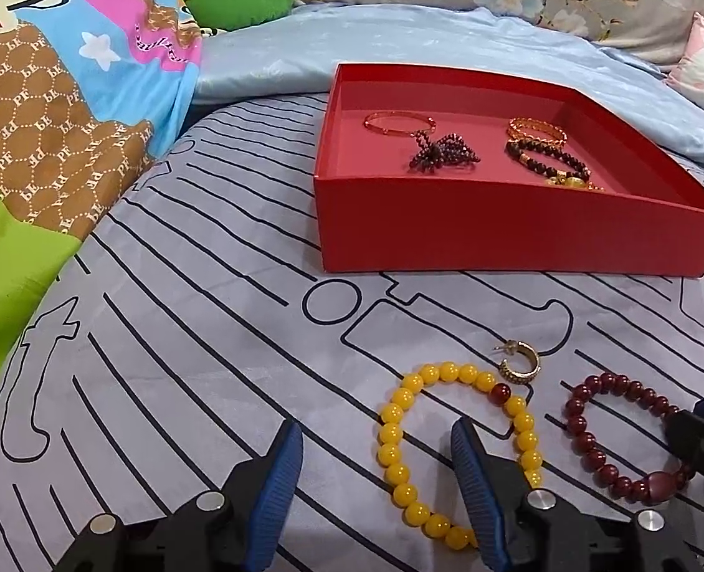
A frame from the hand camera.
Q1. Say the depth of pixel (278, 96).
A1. 38.9 centimetres.

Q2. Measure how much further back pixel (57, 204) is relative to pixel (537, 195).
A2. 9.3 centimetres.

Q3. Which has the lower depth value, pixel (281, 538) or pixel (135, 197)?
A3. Pixel (281, 538).

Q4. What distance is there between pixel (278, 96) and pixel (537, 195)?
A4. 34.1 centimetres.

